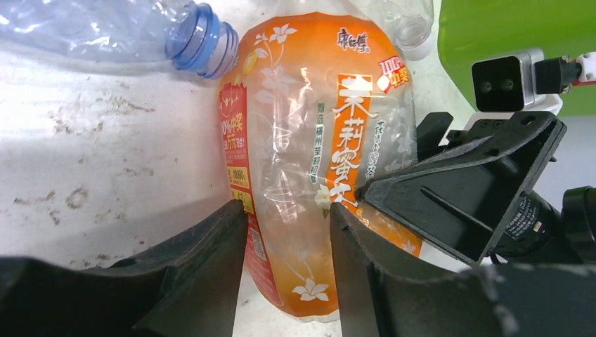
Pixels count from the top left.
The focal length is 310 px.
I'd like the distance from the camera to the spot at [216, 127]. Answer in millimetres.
It's about 176mm away.
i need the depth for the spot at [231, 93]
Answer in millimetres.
Around 140mm.
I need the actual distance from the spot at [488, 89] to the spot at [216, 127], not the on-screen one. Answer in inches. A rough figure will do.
Roughly 8in in a straight line.
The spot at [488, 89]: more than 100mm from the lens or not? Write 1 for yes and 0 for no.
1
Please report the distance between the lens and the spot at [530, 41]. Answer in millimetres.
Roughly 317mm.
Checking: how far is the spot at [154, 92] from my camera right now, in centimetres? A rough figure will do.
It's 15cm away.
